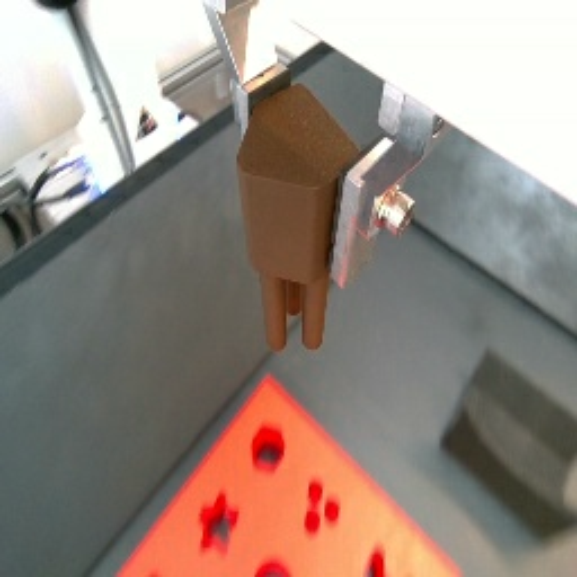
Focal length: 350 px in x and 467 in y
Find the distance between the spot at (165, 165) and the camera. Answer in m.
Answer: about 0.443 m
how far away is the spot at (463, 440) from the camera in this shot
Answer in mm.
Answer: about 377 mm
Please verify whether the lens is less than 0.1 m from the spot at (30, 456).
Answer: no
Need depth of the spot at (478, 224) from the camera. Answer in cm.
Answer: about 52.6 cm
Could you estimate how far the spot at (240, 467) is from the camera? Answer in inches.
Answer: about 13.8 in
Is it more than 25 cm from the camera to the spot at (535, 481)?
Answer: yes
